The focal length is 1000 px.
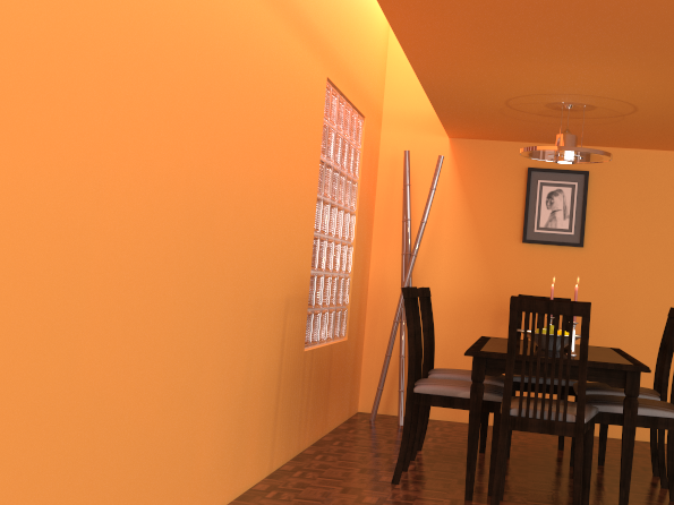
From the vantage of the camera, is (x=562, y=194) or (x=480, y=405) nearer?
(x=480, y=405)

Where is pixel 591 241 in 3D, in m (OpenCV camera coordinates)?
(1.52, -0.06, 5.93)

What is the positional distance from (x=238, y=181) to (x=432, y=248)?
292 cm

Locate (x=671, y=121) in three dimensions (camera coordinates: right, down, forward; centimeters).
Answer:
(165, -65, 491)

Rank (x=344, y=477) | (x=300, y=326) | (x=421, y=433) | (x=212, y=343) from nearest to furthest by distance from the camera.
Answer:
(x=212, y=343) < (x=344, y=477) < (x=300, y=326) < (x=421, y=433)

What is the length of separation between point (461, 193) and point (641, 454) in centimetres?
185

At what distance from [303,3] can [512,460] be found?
7.79 ft

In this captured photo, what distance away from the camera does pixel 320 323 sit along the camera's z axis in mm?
4866

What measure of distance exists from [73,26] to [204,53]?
828mm

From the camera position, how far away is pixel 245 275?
350 centimetres

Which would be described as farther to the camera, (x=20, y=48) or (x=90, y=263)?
(x=90, y=263)

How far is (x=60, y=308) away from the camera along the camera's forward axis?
215cm

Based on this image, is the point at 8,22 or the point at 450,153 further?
the point at 450,153

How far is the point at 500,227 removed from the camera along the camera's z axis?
603 cm

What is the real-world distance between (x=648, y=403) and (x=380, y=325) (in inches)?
95.3

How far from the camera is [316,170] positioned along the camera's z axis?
4.48 metres

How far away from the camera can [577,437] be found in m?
3.48

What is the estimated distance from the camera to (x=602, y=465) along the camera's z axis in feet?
15.9

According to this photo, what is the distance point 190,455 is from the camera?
3.07 m

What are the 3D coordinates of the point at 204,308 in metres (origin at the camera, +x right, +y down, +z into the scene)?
(-0.40, 0.17, 3.09)

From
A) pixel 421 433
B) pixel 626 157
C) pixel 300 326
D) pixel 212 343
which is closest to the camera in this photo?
pixel 212 343

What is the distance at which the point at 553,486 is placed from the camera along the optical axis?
4257mm

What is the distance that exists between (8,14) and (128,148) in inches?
24.3
